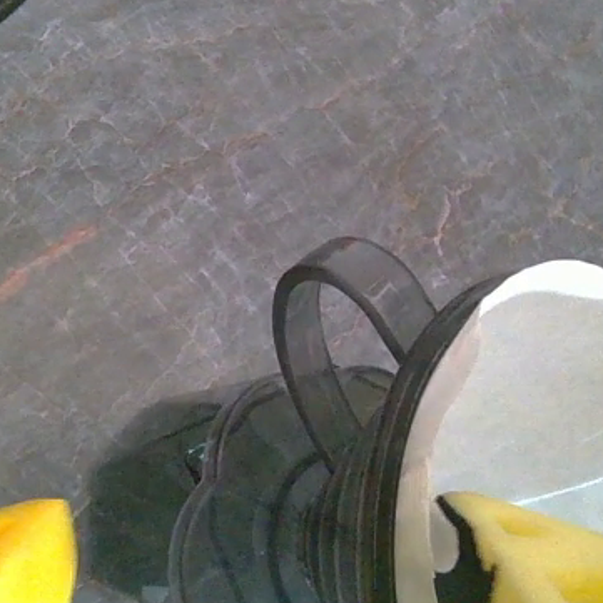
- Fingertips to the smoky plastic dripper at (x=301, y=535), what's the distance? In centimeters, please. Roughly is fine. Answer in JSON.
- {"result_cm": 7}
